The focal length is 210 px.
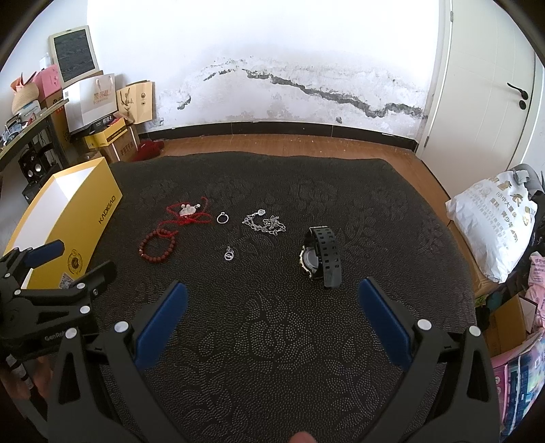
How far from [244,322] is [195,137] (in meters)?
1.69

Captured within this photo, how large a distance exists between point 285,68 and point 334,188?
1276mm

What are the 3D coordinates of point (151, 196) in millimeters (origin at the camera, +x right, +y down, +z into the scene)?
(-255, -55, 378)

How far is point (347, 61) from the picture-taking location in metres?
1.08

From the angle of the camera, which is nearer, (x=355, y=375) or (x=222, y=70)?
(x=355, y=375)

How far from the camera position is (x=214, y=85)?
49.32 inches

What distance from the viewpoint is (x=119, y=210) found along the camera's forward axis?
35.3 centimetres

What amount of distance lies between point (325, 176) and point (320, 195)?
0.07 metres

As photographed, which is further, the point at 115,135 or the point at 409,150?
the point at 409,150

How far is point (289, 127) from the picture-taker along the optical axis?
1.50m

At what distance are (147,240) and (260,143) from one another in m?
1.29

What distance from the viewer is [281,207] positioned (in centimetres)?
35.5

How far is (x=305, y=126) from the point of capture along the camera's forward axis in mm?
1483

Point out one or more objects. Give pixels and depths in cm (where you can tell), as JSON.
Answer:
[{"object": "white bag", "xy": [494, 225]}, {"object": "white door", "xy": [487, 85]}, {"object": "stained white wall", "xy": [273, 68], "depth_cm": 116.8}]

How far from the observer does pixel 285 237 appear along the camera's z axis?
0.31m

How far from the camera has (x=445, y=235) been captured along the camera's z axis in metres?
0.31

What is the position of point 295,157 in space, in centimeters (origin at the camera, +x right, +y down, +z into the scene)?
(5.1, -15.6, 47.4)

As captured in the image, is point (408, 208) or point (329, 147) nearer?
point (408, 208)
